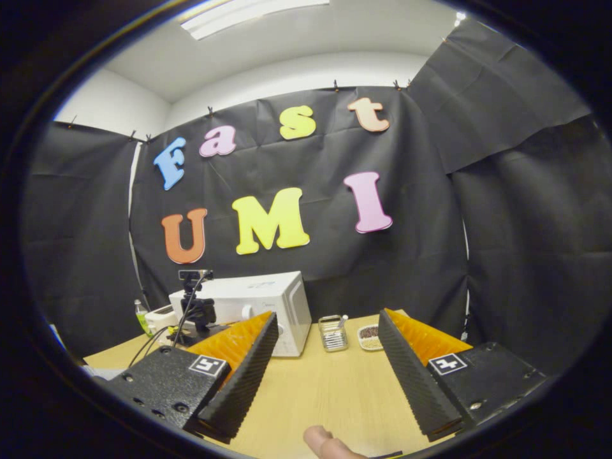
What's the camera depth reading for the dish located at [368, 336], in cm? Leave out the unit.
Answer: 53.1
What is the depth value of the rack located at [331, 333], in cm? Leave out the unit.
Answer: 53.1
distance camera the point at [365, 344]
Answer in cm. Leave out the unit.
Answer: 49.0
